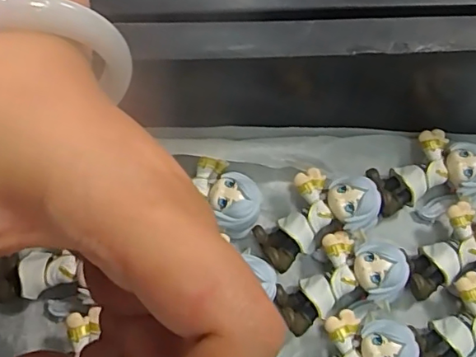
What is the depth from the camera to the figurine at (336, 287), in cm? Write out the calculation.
Opposite edges: (274, 301), (406, 253)
True size across the line of sight ≈ 6.6 cm
Size in the image = √((406 − 274)² + (301 − 253)²) = 140 px
Focal length ≈ 520 px
Depth = focal length × true size / size in the image = 520 × 6.6 / 140 = 24.5 cm
